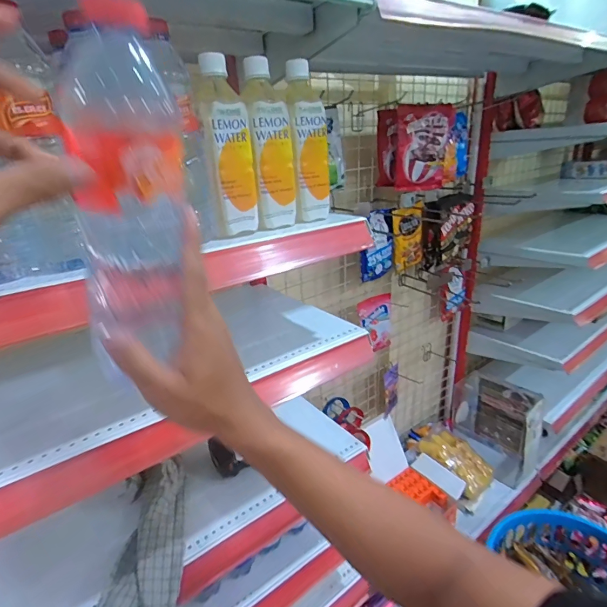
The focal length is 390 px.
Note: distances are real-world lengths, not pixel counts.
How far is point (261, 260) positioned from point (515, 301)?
46.34 inches

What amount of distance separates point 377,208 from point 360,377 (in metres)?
0.572

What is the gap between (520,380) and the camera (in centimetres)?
138.8

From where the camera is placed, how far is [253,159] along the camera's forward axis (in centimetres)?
48.0

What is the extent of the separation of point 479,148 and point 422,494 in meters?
1.155

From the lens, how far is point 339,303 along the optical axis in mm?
1166

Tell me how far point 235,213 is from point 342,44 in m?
0.567

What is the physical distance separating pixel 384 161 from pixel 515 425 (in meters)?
1.071

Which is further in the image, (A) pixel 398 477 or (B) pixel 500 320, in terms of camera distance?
(B) pixel 500 320

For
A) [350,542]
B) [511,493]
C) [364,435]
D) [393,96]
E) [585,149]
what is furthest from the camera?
[585,149]

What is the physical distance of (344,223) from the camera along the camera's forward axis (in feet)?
1.831

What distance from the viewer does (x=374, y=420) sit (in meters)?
1.376

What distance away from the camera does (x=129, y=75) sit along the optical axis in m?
0.215

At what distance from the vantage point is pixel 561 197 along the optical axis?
1148 millimetres

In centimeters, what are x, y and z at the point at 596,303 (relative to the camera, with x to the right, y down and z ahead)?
(106.6, -0.1, 142.4)

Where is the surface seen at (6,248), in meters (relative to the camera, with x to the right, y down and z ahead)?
(-0.286, -0.053, 0.372)

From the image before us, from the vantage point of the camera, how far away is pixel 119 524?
621 mm

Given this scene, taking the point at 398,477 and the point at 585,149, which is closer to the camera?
the point at 398,477

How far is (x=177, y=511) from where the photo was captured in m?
0.599

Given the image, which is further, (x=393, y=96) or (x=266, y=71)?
(x=393, y=96)

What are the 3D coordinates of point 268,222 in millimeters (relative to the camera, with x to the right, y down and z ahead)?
(-46, -107, 514)

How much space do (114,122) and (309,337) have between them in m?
0.446

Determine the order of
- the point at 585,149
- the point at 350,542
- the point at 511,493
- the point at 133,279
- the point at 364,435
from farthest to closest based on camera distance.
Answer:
1. the point at 585,149
2. the point at 511,493
3. the point at 364,435
4. the point at 350,542
5. the point at 133,279
